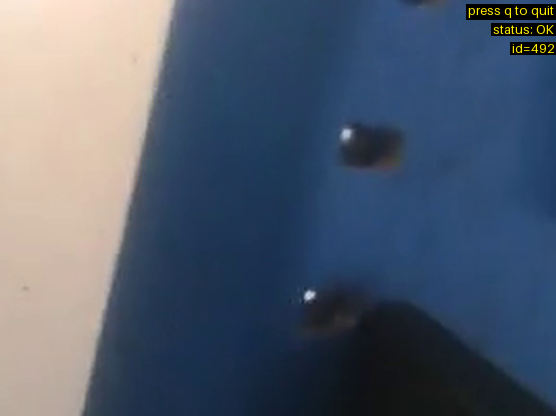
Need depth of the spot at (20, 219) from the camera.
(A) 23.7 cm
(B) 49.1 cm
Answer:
(A)
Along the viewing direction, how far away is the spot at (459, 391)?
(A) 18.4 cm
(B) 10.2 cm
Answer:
(B)
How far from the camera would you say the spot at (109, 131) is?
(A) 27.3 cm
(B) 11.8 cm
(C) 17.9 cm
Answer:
(A)
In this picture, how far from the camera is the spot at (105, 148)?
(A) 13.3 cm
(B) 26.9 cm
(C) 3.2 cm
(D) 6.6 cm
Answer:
(B)
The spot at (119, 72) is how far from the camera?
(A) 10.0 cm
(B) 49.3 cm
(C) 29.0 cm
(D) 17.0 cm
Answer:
(C)
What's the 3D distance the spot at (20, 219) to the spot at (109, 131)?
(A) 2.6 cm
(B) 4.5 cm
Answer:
(B)
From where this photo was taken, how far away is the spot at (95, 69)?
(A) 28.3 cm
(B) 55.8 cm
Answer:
(A)
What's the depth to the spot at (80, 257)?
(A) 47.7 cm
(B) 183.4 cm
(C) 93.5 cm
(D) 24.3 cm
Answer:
(D)
